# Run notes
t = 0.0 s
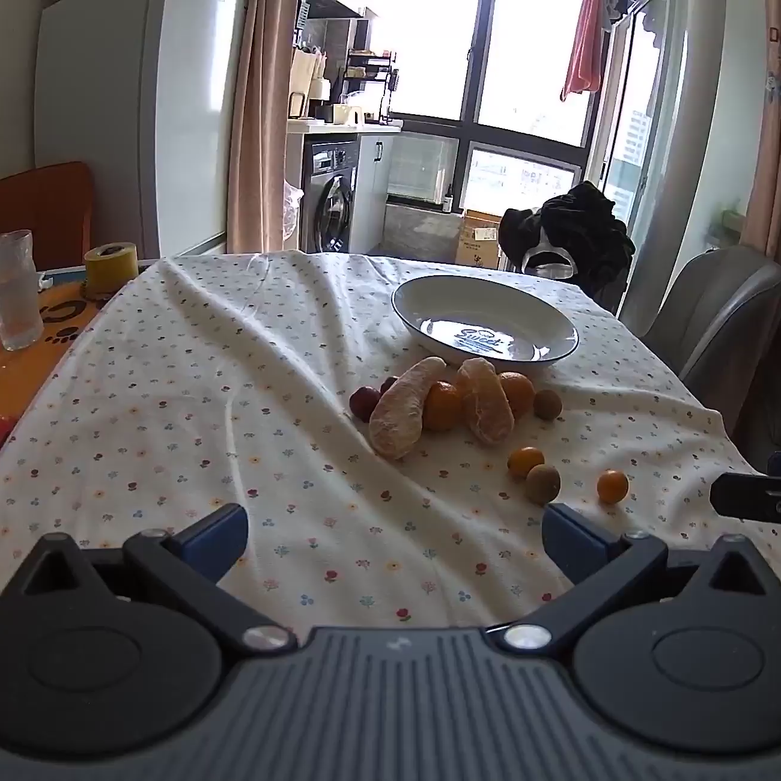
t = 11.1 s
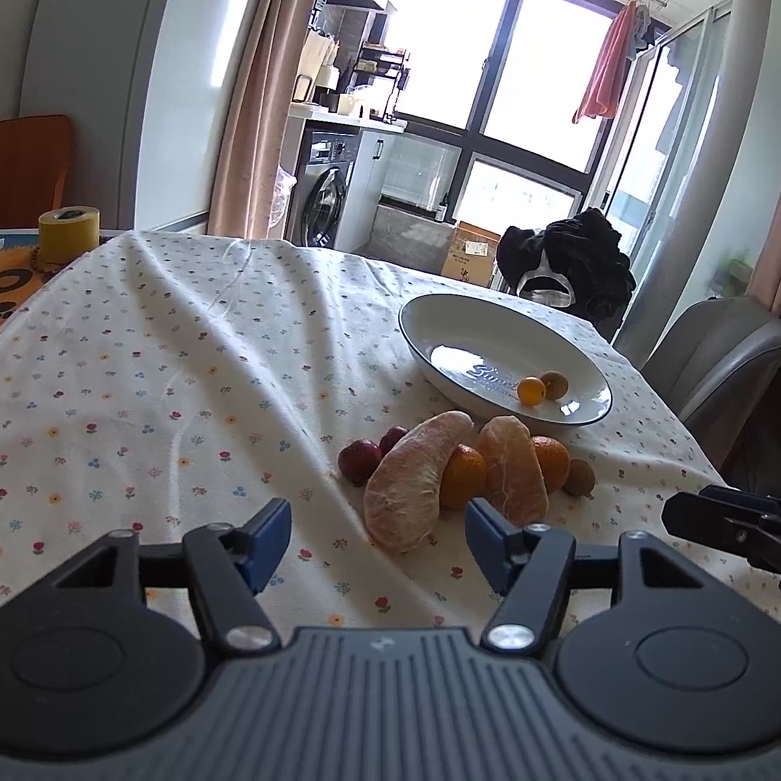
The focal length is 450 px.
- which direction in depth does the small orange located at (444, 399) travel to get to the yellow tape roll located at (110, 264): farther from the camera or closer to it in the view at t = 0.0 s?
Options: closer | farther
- farther
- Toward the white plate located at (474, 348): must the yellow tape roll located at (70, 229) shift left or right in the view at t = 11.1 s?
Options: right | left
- right
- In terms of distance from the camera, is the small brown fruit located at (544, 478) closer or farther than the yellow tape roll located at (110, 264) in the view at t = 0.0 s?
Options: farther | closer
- closer
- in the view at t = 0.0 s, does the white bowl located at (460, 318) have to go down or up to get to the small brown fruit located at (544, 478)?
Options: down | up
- down
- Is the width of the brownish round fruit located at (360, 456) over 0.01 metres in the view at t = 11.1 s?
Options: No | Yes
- Yes
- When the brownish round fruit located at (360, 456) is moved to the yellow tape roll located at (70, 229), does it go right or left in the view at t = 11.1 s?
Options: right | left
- left
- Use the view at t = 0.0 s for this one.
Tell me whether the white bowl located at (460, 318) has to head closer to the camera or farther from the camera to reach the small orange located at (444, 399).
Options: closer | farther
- closer
